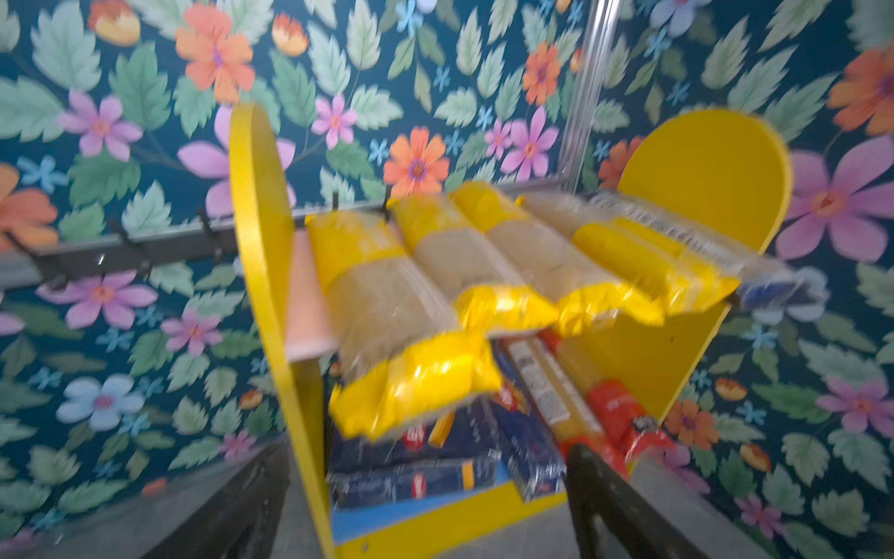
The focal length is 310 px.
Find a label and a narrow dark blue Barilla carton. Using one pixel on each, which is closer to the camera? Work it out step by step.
Label: at (545, 394), depth ≈ 47.6 cm
Narrow dark blue Barilla carton: at (532, 457), depth ≈ 38.5 cm
Compare the depths: 38.5 < 47.6
Answer: narrow dark blue Barilla carton
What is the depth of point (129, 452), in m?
0.498
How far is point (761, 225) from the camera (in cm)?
33.4
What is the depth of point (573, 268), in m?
0.248
